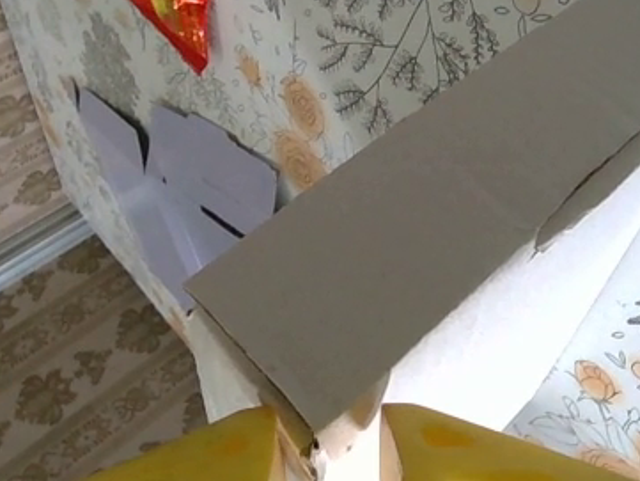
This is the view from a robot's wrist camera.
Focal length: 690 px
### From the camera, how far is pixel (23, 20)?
0.581m.

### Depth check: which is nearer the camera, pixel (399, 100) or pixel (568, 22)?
Pixel (568, 22).

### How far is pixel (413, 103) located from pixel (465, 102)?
0.125m.

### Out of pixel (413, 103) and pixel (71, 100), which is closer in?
Pixel (413, 103).

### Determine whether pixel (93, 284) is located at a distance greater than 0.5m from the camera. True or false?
True.

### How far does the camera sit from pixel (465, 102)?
0.121m.

